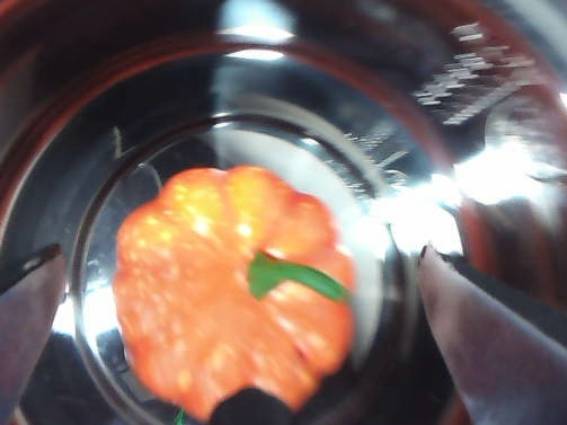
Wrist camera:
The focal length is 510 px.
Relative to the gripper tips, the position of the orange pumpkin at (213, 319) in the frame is lower.
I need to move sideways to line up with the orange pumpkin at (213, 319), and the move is 0.006 meters left.
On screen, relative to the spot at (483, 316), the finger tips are higher.
